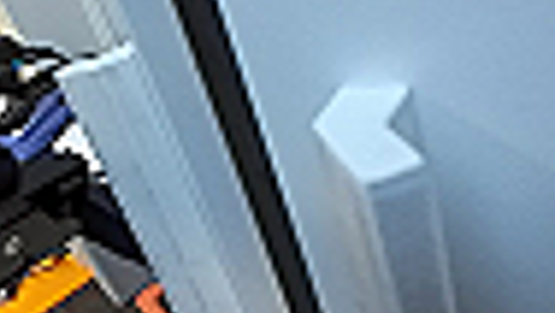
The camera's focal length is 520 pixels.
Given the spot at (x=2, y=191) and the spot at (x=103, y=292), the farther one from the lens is the spot at (x=103, y=292).
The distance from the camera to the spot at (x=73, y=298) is 1.72 meters.
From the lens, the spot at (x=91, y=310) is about 1.65 meters away.
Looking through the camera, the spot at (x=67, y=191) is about 0.22 meters away.
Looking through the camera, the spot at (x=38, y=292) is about 1.77 meters away.
